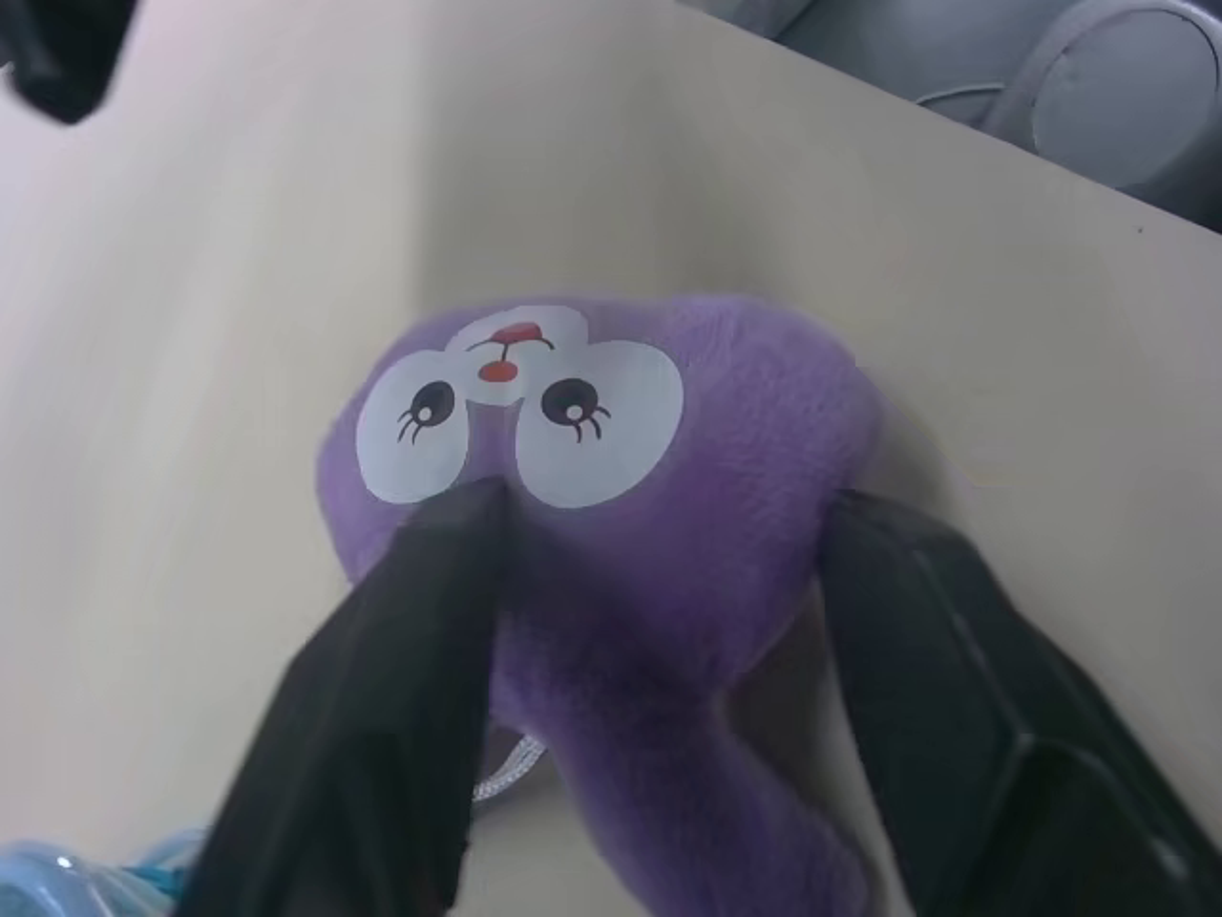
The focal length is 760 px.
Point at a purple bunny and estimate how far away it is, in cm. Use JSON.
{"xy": [611, 553], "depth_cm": 9.7}
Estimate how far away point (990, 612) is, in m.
0.068
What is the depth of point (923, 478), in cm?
13.0
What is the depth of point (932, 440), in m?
0.134
